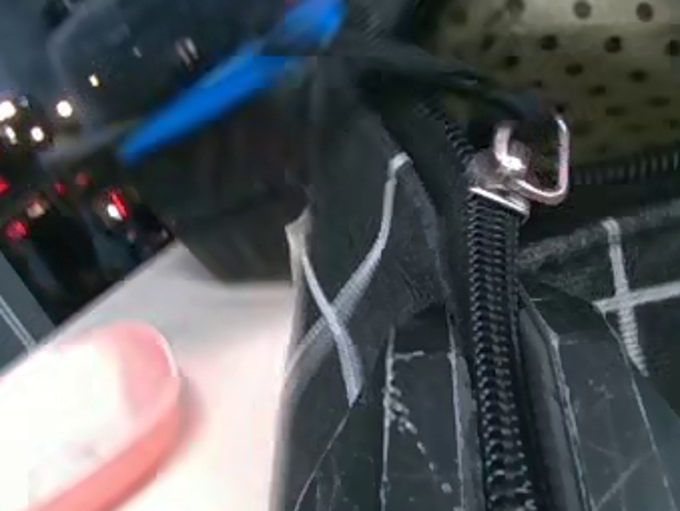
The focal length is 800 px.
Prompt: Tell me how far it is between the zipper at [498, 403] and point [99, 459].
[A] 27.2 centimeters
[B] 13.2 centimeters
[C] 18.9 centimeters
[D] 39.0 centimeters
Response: [A]

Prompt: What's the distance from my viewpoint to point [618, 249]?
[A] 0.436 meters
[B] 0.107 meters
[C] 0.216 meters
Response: [B]

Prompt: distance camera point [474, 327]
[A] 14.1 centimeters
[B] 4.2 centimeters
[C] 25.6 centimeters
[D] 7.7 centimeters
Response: [D]

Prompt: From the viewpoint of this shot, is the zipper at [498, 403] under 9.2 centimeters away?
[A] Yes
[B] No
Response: [A]

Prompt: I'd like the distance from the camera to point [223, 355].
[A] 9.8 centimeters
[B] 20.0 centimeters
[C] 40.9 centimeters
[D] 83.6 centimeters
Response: [C]

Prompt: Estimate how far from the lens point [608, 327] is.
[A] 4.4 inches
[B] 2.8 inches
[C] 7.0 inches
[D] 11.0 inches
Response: [B]

